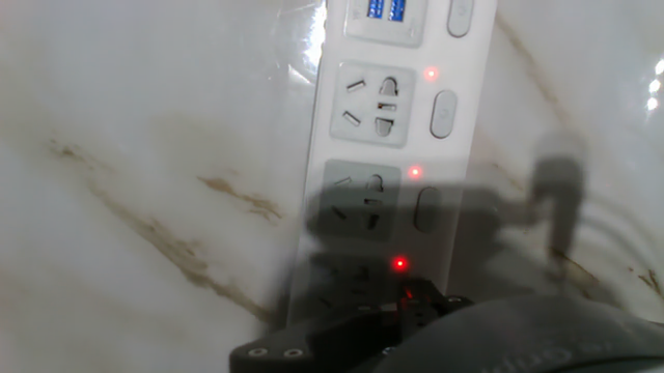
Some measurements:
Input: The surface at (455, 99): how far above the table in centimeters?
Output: 3.1 centimetres
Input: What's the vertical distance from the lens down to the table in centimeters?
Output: 23.2 centimetres
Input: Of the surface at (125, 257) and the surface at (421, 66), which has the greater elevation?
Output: the surface at (421, 66)
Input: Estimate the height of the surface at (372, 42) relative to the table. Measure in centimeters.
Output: 2.9 centimetres
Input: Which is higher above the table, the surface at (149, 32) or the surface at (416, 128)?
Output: the surface at (416, 128)
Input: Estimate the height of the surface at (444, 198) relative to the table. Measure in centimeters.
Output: 3.0 centimetres
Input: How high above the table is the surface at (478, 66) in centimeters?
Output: 3.0 centimetres
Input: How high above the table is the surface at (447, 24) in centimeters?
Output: 3.0 centimetres
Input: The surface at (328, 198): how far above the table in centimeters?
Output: 2.9 centimetres
